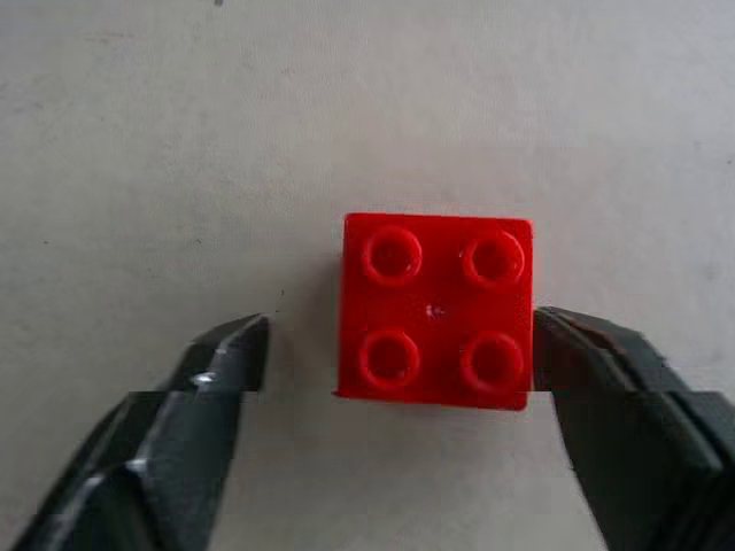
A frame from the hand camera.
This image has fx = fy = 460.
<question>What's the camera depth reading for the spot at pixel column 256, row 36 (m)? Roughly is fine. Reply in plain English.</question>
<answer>Relative to the camera, the spot at pixel column 256, row 36 sits at a depth of 0.12 meters.</answer>
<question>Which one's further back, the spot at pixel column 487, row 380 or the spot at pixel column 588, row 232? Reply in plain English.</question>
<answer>Of the spot at pixel column 487, row 380 and the spot at pixel column 588, row 232, the one sitting further away is the spot at pixel column 588, row 232.</answer>
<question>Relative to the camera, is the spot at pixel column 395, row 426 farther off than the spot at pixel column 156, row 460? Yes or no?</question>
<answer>Yes.</answer>
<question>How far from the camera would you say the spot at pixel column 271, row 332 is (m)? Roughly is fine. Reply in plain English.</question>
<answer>The spot at pixel column 271, row 332 is at a depth of 0.11 meters.</answer>
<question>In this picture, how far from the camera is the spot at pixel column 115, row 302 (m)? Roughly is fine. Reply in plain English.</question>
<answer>The range from the camera to the spot at pixel column 115, row 302 is 0.11 meters.</answer>
